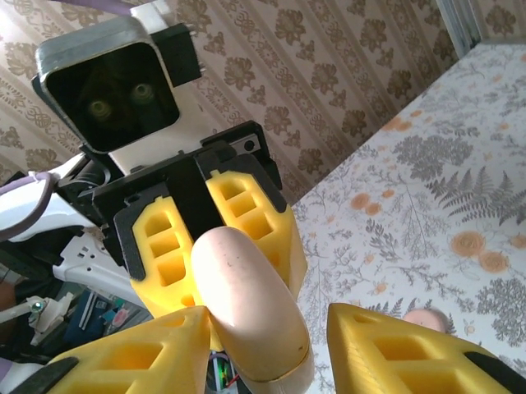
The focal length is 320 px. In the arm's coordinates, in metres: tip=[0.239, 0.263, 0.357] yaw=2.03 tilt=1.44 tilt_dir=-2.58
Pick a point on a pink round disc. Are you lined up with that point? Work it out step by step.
Pink round disc: pixel (424, 318)
Going straight down, the gripper lands at: (269, 318)
Error right in the image ≈ -0.001 m
Error up in the image ≈ 0.176 m
Image right, in the arm's axes = (cos(yaw), sin(yaw)) = (cos(2.03), sin(2.03)) = (-0.443, 0.896)
Image up, in the arm's axes = (-sin(yaw), cos(yaw)) = (-0.896, -0.443)
Move = error right · image right + error up · image up = -0.001 · (-0.443, 0.896) + 0.176 · (-0.896, -0.443) = (-0.157, -0.079) m
New position = tip + move = (0.239, 0.263) + (-0.157, -0.079) = (0.082, 0.184) m
Length of the move = √((-0.157)² + (-0.079)²) = 0.176 m
Lined up (within 0.02 m)? 0.176 ≥ 0.02, so no
